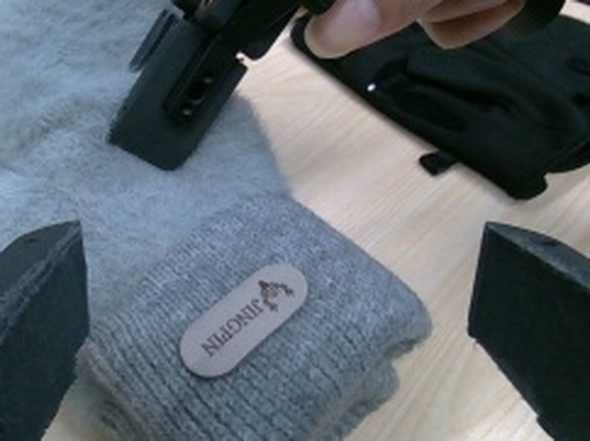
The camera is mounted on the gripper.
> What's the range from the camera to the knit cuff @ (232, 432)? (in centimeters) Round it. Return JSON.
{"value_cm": 12}
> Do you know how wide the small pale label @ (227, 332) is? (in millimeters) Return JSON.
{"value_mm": 15}
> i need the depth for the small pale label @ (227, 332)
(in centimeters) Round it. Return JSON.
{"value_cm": 13}
